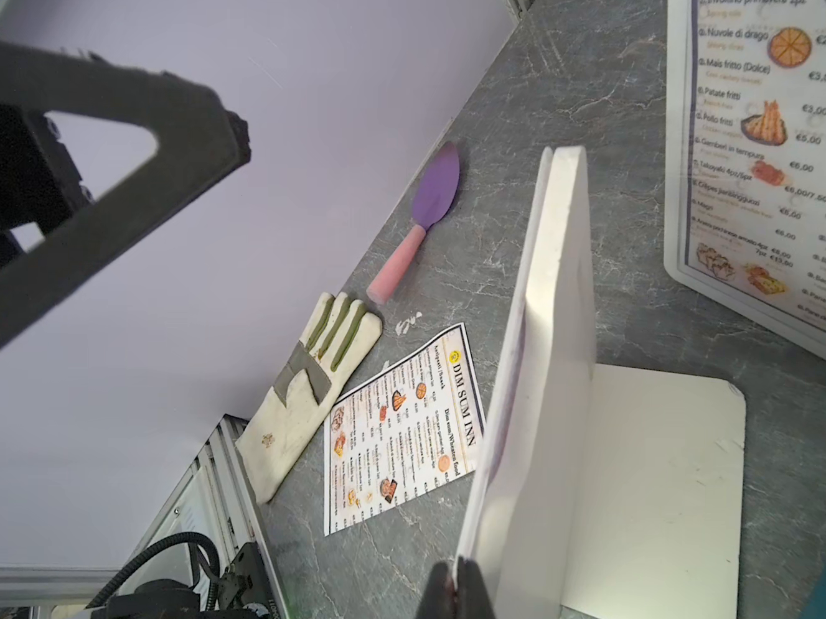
(1) Is the pink handle offset to the right relative to the end effector?
1) Yes
2) No
Solution: 2
(2) Lateral alignment with the glove: which direction should the gripper move?
1) left
2) right
Solution: 1
